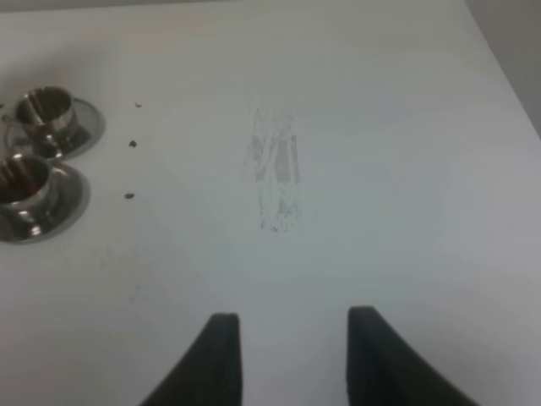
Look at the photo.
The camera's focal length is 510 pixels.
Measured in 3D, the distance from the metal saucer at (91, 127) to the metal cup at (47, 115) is 43 mm.
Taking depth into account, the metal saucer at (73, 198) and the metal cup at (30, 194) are 36 mm apart.
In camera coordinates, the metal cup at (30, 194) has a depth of 449 mm.
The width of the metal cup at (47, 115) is 68 mm.
